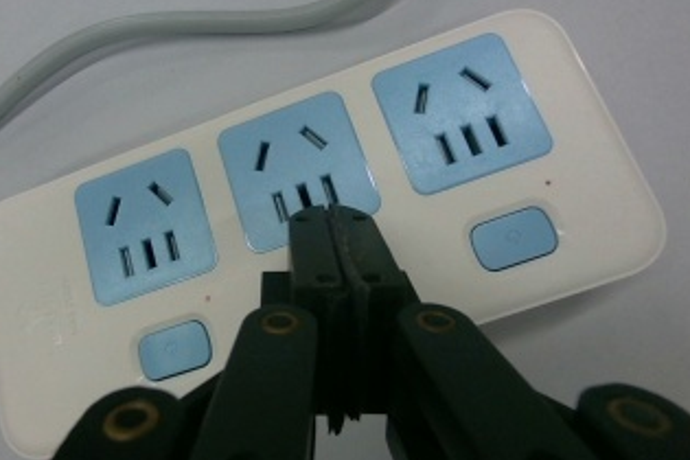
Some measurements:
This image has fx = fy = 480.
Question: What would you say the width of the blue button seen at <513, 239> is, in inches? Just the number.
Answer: 0.4

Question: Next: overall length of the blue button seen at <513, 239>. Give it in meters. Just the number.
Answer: 0.018

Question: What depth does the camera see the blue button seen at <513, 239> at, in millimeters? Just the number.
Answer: 108

